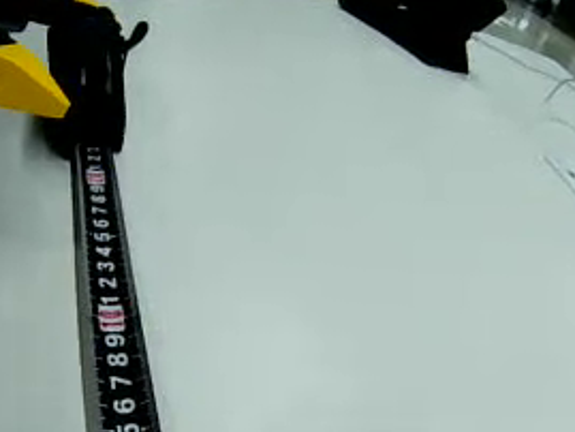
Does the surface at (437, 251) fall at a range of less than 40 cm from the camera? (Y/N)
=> Y
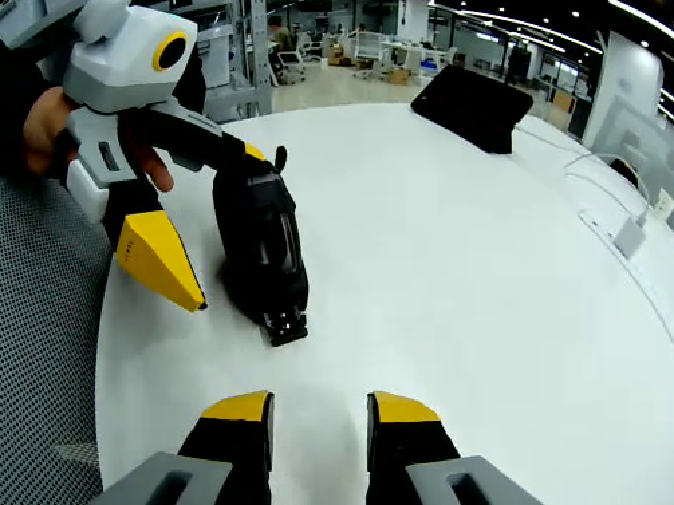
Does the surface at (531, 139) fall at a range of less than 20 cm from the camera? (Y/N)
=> N
